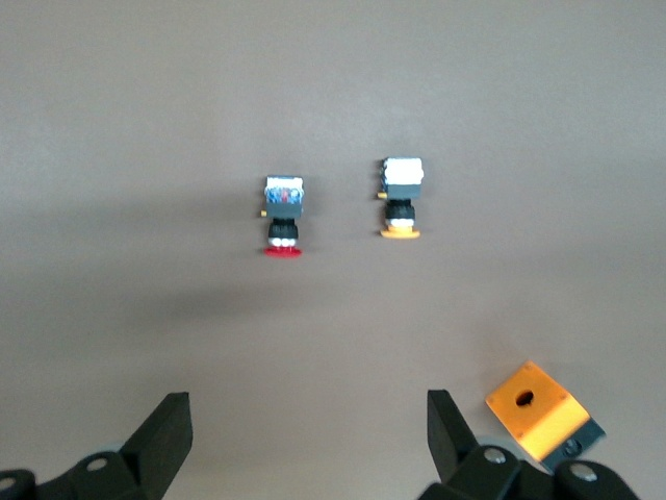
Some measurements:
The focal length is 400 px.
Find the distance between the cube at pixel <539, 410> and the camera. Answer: roughly 40.9 cm
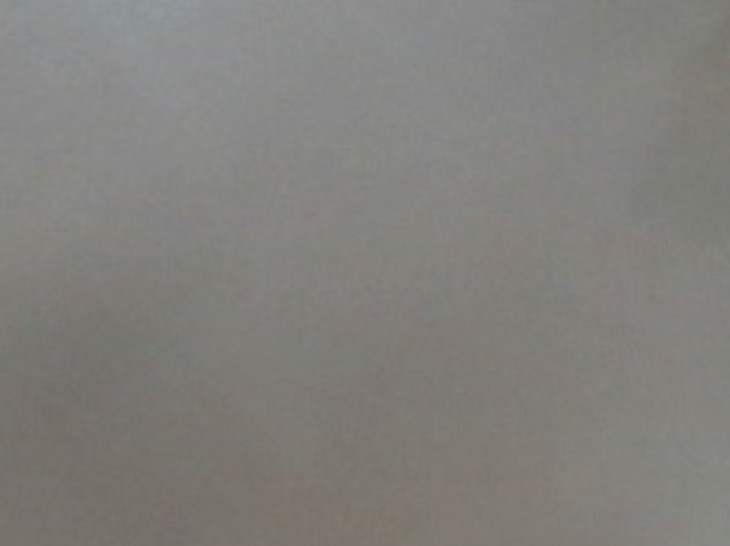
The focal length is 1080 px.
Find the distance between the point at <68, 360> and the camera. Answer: roughly 51.9 cm
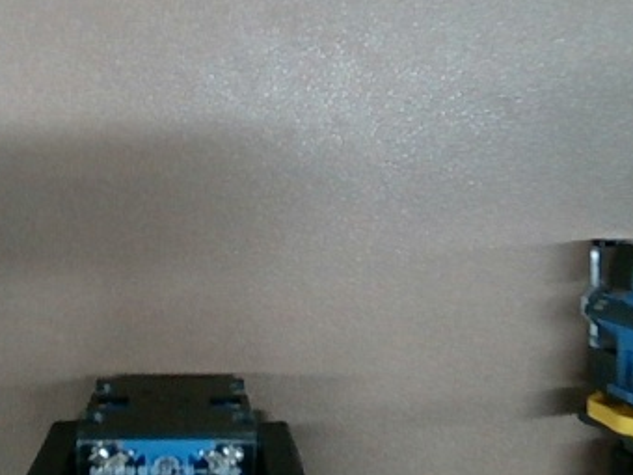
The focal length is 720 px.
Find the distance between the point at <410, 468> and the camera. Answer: roughly 17.1 cm
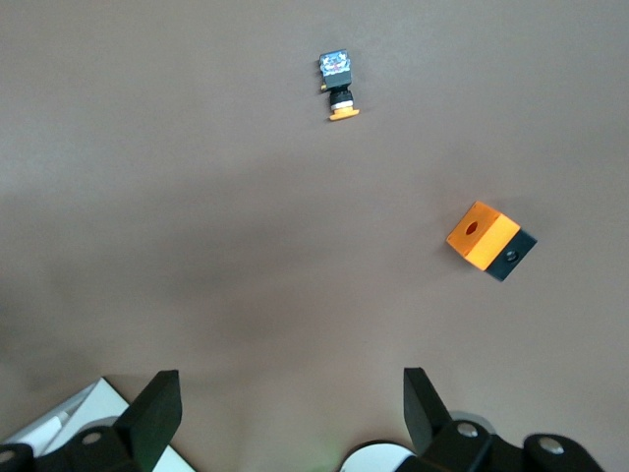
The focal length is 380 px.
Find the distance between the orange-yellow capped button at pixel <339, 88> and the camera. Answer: roughly 47.0 cm
